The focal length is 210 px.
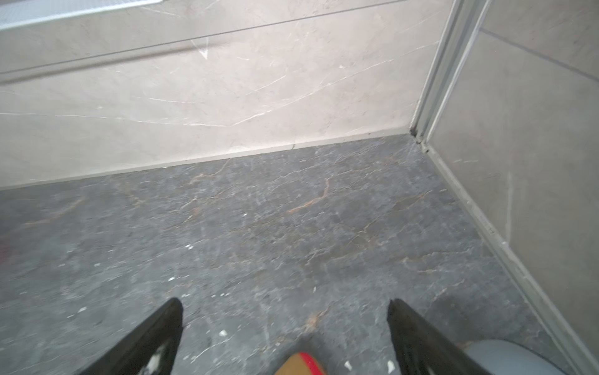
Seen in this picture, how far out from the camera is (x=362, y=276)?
11.79 inches

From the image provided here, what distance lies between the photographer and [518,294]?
0.873 feet

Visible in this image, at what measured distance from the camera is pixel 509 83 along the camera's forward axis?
1.045ft

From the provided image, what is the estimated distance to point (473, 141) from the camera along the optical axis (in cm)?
39.0

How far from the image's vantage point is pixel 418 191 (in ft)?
1.234

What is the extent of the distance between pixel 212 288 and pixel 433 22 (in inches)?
21.69

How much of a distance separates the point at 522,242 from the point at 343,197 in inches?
10.77

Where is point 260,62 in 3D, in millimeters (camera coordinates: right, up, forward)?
(-51, 214, 387)

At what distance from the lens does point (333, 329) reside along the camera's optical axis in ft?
0.870

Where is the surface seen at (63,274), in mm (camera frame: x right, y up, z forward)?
(-384, -138, 357)

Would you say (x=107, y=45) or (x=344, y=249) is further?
(x=107, y=45)

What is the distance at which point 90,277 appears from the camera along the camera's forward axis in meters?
0.349

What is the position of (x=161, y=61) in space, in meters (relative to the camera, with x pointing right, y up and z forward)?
(-0.227, 0.209, 0.374)

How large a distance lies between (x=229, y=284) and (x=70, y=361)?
219 millimetres

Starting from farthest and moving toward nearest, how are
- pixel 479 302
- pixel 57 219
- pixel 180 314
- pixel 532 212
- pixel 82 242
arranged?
pixel 57 219, pixel 82 242, pixel 532 212, pixel 479 302, pixel 180 314

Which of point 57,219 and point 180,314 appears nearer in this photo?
point 180,314

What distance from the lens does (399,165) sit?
417 mm

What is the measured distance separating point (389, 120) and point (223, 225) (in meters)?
0.428

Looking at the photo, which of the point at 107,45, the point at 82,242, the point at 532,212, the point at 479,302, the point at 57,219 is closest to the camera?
the point at 479,302

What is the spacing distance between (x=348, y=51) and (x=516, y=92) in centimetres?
26.1

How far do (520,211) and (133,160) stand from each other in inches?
30.41

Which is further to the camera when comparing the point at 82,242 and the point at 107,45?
the point at 82,242

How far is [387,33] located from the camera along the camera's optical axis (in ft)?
1.215
